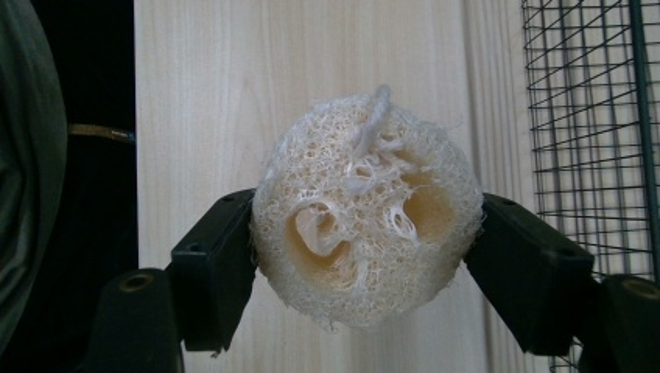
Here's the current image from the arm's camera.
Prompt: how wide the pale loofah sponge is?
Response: about 49 millimetres

